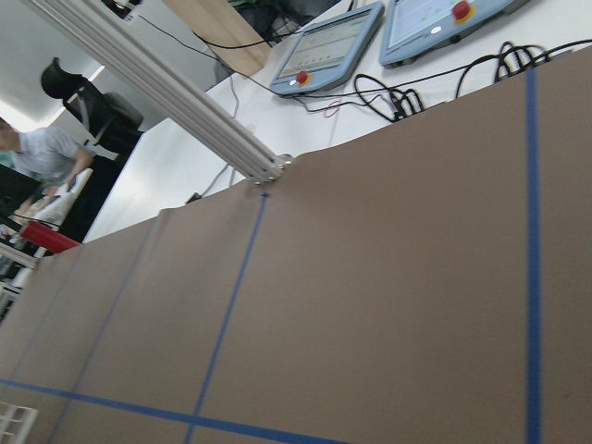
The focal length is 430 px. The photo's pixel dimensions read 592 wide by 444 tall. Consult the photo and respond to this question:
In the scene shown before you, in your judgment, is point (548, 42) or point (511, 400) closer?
point (511, 400)

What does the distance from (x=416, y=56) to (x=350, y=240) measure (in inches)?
15.97

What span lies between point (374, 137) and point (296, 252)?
206 millimetres

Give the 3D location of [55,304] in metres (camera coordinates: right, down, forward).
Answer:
(-0.592, 0.208, 1.050)

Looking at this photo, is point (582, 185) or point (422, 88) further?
point (422, 88)

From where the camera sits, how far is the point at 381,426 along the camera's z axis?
1.317ft

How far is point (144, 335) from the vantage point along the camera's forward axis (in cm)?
79.7

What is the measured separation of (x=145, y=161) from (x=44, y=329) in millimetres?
819

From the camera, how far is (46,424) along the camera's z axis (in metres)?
0.764

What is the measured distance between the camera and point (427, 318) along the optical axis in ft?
1.379

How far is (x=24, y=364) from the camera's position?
38.26 inches

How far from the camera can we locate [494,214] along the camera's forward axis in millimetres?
422

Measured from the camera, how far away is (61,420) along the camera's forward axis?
2.619 ft

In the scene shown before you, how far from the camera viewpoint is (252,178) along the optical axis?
0.723 metres

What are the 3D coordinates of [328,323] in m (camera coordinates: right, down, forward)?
(0.040, 0.125, 0.518)

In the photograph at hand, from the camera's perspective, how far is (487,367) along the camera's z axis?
35.6cm

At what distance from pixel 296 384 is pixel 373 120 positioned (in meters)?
0.448

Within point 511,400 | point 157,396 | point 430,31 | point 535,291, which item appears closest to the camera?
point 511,400

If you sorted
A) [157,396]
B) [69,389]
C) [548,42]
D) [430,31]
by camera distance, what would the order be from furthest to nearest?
1. [69,389]
2. [430,31]
3. [157,396]
4. [548,42]

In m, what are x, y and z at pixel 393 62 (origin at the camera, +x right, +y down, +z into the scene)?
(0.177, -0.287, 0.775)

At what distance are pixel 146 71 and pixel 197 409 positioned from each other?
46.8 centimetres

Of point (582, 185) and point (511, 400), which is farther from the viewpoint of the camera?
point (582, 185)

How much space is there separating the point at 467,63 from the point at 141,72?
0.485m
